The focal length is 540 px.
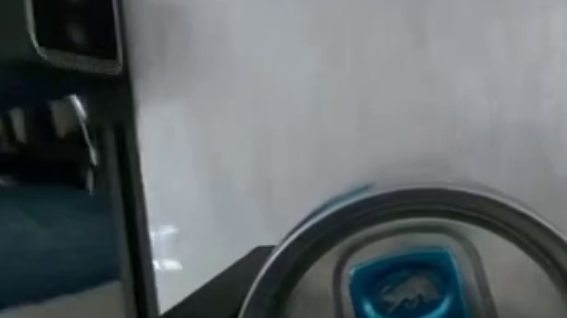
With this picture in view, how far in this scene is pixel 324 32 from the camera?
0.739ft

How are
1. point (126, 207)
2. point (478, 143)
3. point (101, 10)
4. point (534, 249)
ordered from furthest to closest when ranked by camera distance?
point (126, 207) → point (101, 10) → point (478, 143) → point (534, 249)

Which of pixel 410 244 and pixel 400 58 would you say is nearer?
pixel 410 244

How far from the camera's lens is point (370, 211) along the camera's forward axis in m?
0.071

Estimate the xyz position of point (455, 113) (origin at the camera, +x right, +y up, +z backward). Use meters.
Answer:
(0.067, 0.018, -0.203)

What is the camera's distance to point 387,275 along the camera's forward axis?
0.069m

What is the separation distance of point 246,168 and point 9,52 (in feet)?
0.320

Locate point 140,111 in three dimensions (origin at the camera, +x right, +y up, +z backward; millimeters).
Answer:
(-65, 21, -263)

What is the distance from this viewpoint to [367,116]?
0.218 metres

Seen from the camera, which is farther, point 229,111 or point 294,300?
point 229,111

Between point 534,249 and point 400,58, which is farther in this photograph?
point 400,58

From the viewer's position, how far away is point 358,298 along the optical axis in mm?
69

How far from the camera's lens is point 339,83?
0.731ft

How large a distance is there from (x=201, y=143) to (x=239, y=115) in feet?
0.075

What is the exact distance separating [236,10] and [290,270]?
187 millimetres

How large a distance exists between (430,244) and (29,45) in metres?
0.189

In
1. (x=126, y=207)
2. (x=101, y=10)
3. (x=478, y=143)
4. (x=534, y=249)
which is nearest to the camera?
(x=534, y=249)

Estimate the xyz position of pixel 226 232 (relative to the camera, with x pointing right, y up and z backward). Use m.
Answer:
(-0.025, -0.033, -0.246)

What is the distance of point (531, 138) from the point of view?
192 millimetres

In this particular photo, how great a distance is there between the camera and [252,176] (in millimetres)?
240

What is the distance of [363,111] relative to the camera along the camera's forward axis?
0.718ft

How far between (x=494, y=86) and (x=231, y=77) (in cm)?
11.3
